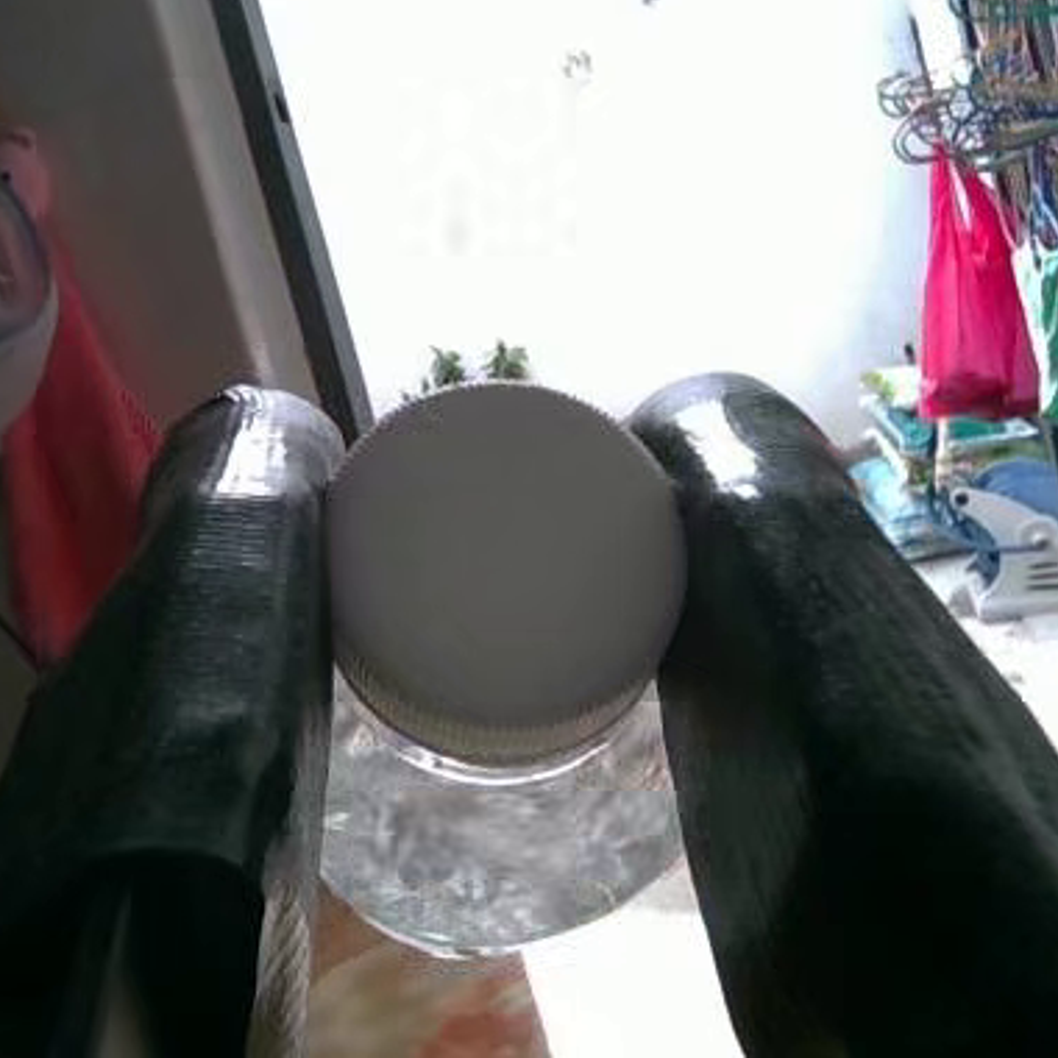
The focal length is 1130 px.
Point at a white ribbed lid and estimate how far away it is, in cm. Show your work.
Location: (505, 535)
Edges: (495, 382), (519, 763)
Apparent size = sqrt((519 - 495)**2 + (763 - 382)**2) = 382 px
Actual size ~ 2.9 cm
Distance from the camera = focal length * actual size / apparent size = 1130 * 2.9 / 382 = 8.6 cm
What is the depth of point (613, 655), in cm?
8.0
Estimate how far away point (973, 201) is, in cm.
123.1
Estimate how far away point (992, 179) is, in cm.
116.4
